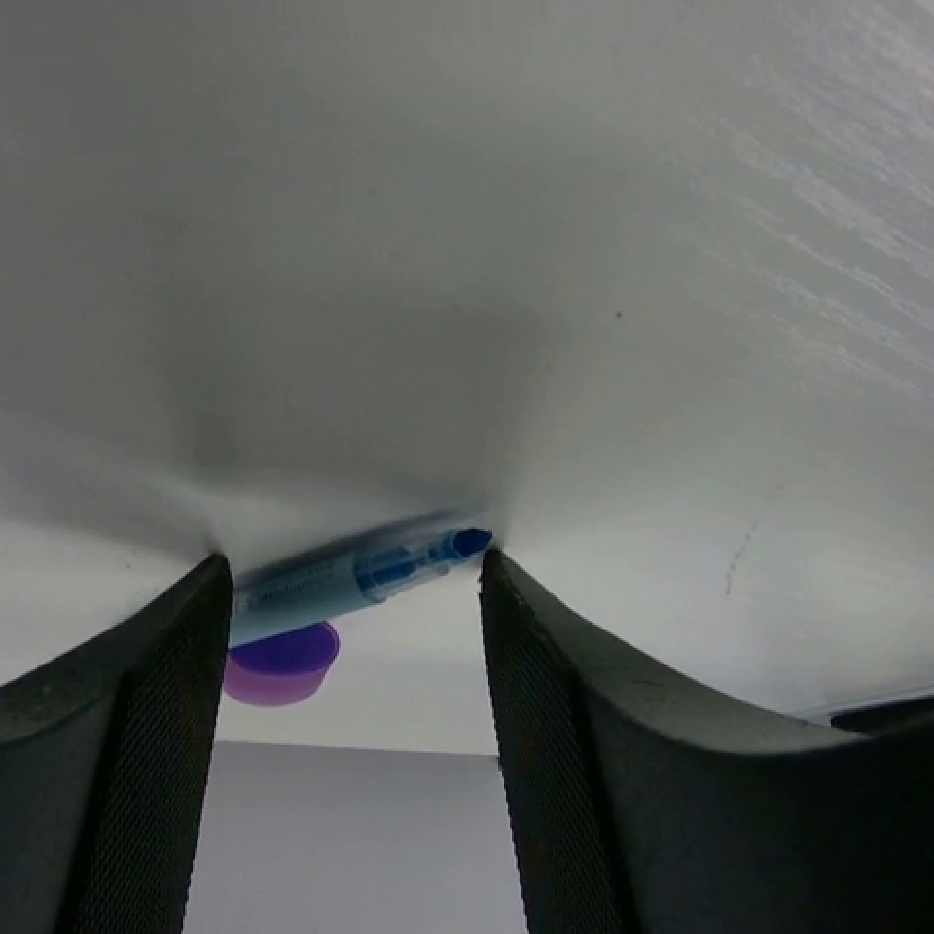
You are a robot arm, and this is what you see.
Question: Euclidean distance, fingertips → the purple cap? Roughly is fine.
Answer: ~36 millimeters

